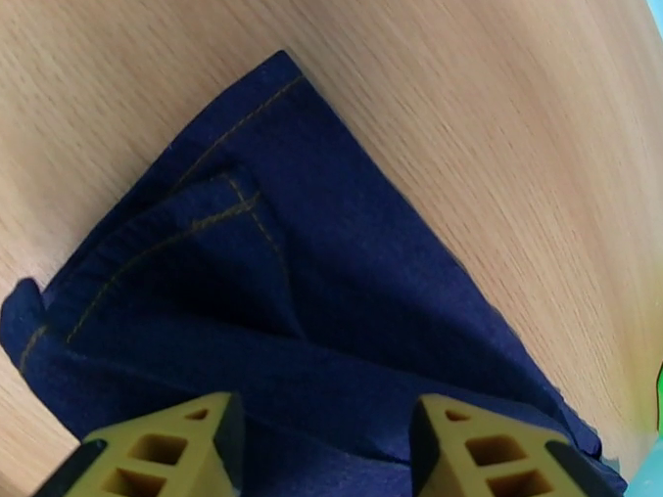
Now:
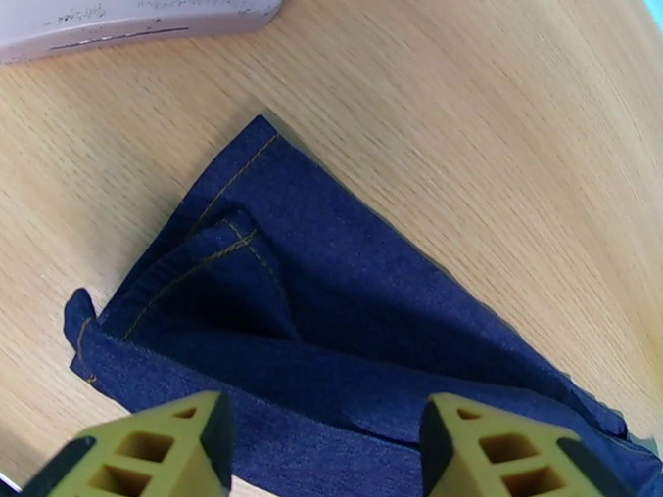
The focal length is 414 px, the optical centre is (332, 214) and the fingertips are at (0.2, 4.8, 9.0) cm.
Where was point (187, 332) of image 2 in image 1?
[158, 319]
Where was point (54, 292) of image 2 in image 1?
out of view
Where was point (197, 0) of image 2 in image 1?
out of view
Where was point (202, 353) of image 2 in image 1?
[176, 349]
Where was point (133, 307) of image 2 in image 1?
[91, 282]
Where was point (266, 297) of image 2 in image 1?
[268, 281]
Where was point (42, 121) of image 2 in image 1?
[8, 30]
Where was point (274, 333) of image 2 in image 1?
[273, 328]
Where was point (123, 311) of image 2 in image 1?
[78, 287]
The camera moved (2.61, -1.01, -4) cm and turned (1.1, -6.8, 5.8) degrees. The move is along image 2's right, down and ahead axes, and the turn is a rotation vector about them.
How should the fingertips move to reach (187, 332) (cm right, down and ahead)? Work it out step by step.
In image 1: (158, 319)
Lens distortion: small
Without the rotation = (158, 319) rotated by (-1.1, 6.8, -5.8) degrees = (224, 337)
Parallax in x = 224 - 187 = 37 px
Pixels from centre = 224 - 332 = -108 px
Depth = (focal length * move right - pixels from centre * move ahead) / parallax = (414 * 2.61 - (-108) * (-4)) / 37 = (1080.54 - 432) / 37 = 648.54 / 37 = 17.5 cm
Right of the camera ≈ -6.6 cm
Down from the camera ≈ 5.4 cm
Offset = (right, down, depth) - fingertips = (-6.6, 5.4, 17.5) - (0.2, 4.8, 9.0) = (-6.8, 0.6, 8.5) cm
If I closed now, would that point be between the fingertips? no
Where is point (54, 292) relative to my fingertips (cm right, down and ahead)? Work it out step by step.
In image 1: out of view, so can't triangulate
Depth ≈ 16.6 cm
Right of the camera ≈ -13.8 cm
Down from the camera ≈ 3.9 cm
Offset = (right, down, depth) - fingertips = (-13.8, 3.9, 16.6) - (0.2, 4.8, 9.0) = (-14.0, -0.9, 7.6) cm
If I closed now, would that point be between the fingertips? no
